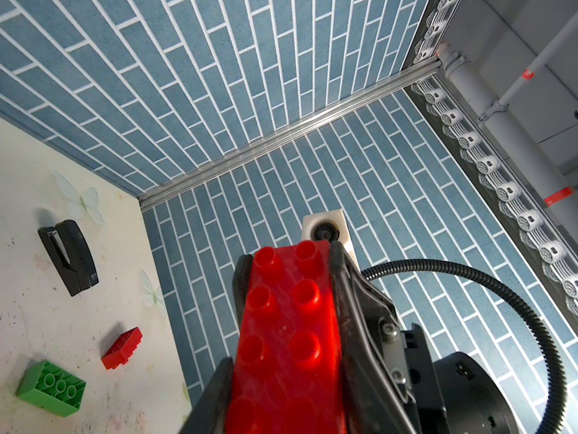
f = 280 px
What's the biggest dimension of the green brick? Physically, the green brick is about 0.070 metres in length.
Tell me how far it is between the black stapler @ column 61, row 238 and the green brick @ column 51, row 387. Going straight from the black stapler @ column 61, row 238 to the green brick @ column 51, row 387 covers 0.179 metres.
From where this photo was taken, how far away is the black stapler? The camera is separated from the black stapler by 0.403 metres.
